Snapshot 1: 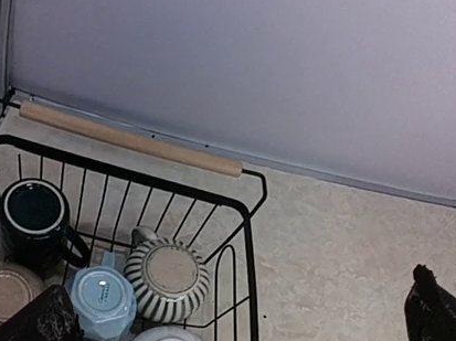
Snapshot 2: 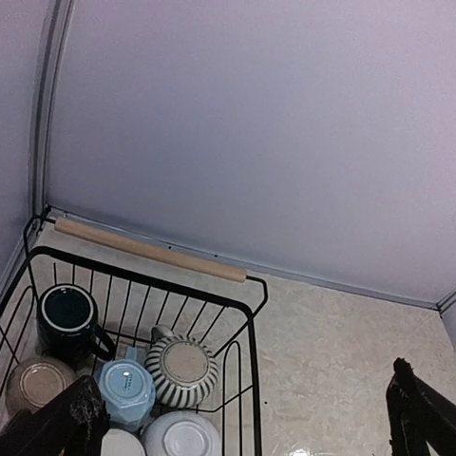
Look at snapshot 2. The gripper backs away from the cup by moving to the right.
